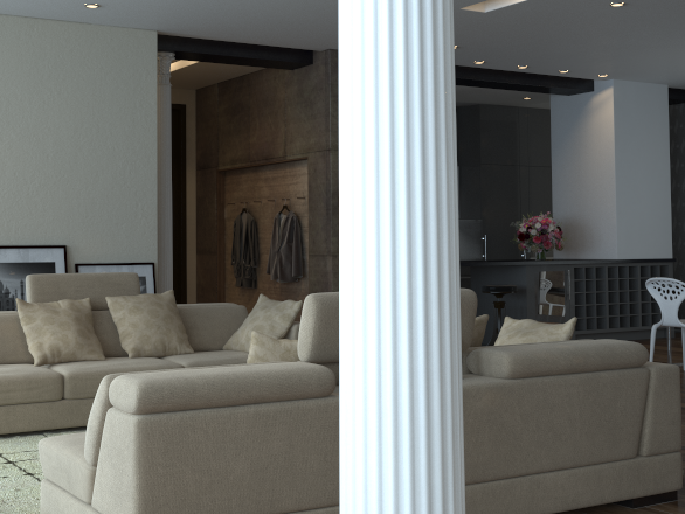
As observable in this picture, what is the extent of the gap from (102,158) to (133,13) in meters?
1.25

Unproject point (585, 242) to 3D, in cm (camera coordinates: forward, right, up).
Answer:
(1238, 284, 18)

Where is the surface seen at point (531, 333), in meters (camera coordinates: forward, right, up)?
(5.09, 0.91, -0.37)

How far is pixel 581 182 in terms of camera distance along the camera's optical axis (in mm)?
12396

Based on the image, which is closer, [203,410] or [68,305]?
[203,410]

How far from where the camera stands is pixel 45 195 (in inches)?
326

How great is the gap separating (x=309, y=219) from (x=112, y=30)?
2.72 meters

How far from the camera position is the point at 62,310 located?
6658 mm

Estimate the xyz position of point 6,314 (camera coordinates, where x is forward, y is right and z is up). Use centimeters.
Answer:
(661, -217, -38)

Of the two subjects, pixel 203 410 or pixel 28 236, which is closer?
pixel 203 410

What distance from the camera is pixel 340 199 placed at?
151 centimetres

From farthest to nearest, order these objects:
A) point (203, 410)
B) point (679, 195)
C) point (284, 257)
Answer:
1. point (679, 195)
2. point (284, 257)
3. point (203, 410)

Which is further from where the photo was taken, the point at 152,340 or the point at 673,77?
the point at 673,77

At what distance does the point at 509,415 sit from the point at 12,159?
5367mm

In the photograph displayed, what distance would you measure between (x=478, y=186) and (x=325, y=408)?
10.5 meters

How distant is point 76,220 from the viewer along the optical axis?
843 centimetres

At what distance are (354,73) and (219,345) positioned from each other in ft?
19.5

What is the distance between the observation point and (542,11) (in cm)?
837

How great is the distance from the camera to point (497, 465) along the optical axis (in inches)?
161

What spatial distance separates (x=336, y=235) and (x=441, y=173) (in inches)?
330

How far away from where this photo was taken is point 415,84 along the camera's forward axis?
1443 mm

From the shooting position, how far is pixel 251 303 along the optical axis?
37.2ft

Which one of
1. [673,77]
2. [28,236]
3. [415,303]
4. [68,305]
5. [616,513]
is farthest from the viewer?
[673,77]
